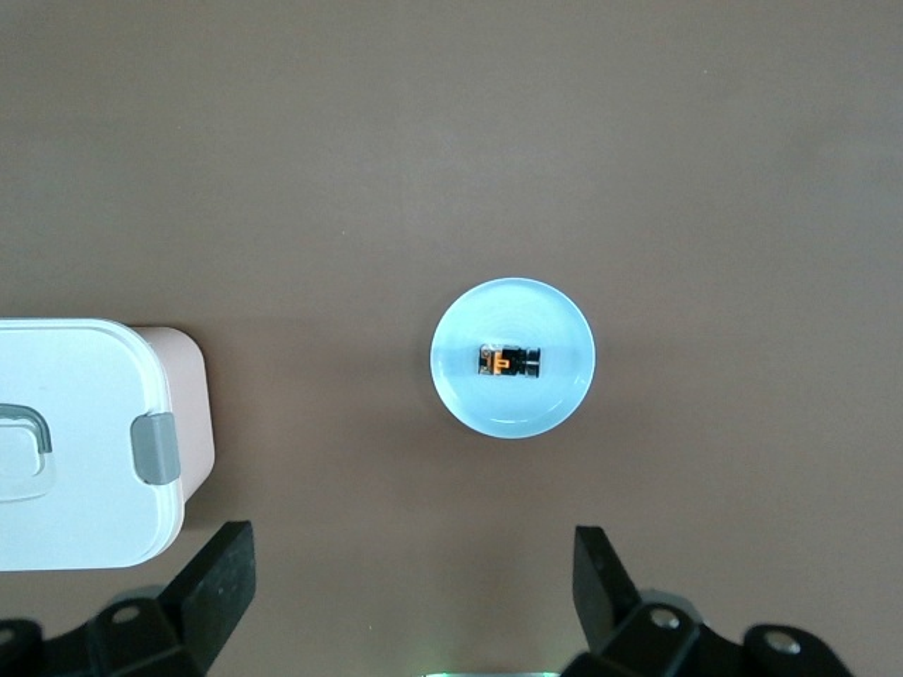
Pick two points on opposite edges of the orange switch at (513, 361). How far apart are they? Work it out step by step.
Actual span ≈ 6.8 cm
Opposite edges: (478, 360), (539, 363)
Span in the image = √((539 - 478)² + (363 - 360)²) = 61 px
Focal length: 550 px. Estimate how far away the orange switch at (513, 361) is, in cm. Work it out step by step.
Distance from the camera = focal length · actual span / span in the image = 550 · 6.8 / 61 = 61.3 cm
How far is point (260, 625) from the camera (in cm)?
69.6
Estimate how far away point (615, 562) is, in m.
0.126
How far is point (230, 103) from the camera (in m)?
0.590
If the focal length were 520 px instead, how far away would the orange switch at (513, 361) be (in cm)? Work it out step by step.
Distance from the camera = focal length · actual span / span in the image = 520 · 6.8 / 61 = 58.0 cm
